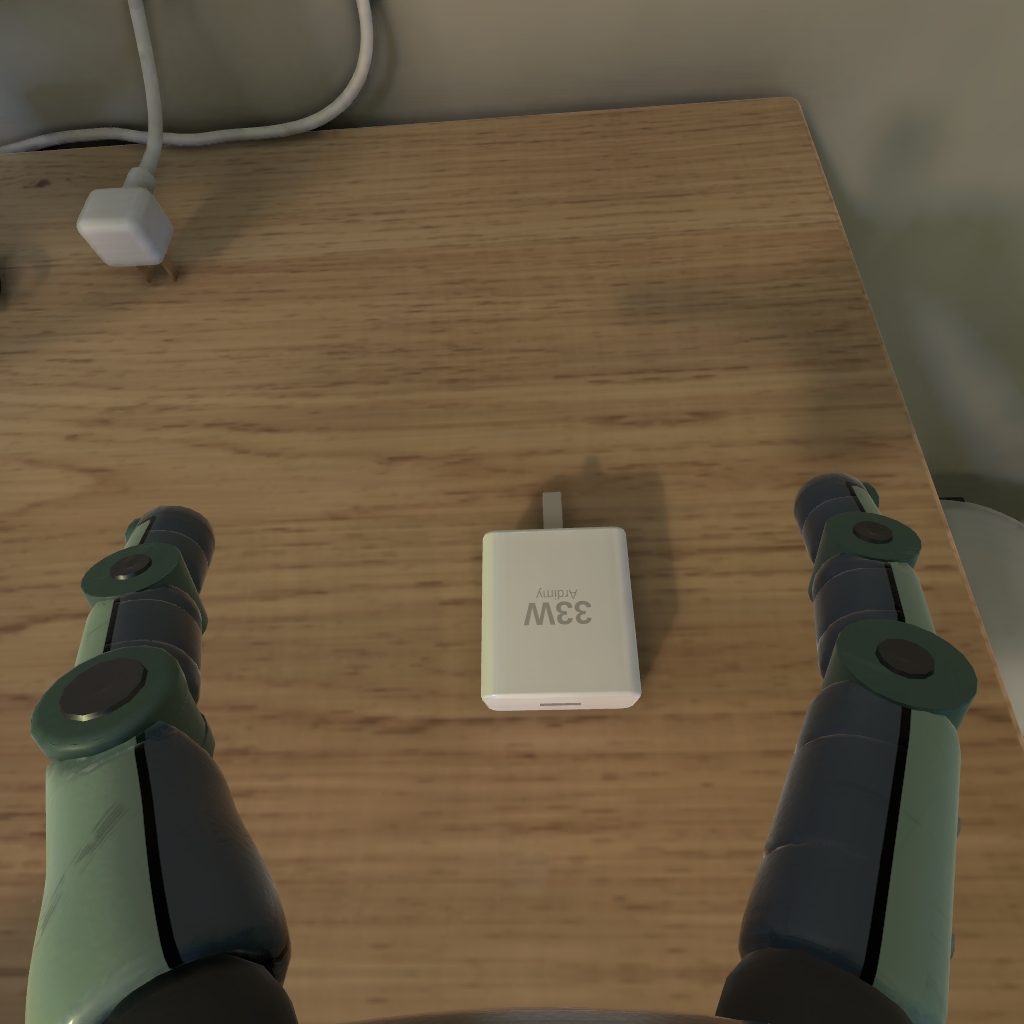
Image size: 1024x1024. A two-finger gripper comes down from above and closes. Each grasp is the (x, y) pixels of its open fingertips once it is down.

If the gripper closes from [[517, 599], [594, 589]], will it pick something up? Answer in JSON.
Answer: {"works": false, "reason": "too_narrow"}

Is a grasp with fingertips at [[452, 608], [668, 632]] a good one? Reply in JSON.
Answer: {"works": true}

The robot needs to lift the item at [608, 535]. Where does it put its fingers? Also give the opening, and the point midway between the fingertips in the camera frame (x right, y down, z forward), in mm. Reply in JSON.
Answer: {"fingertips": [[456, 627], [661, 623]], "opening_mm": 67, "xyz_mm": [15, 37, 198]}

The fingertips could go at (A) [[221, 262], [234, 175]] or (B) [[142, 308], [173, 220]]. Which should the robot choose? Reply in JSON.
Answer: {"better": "B", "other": "misses"}

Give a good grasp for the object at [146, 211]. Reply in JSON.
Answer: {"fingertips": [[101, 265], [204, 260]]}

